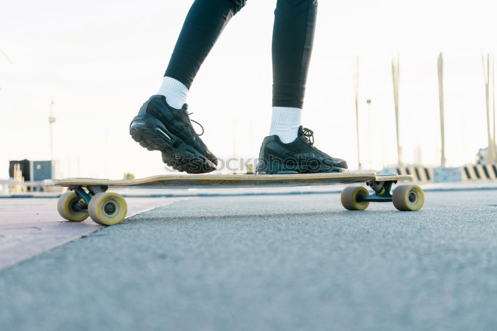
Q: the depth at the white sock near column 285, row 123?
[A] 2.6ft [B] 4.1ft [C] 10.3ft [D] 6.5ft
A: [D] 6.5ft
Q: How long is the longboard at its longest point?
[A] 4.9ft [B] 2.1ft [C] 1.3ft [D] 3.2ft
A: [D] 3.2ft
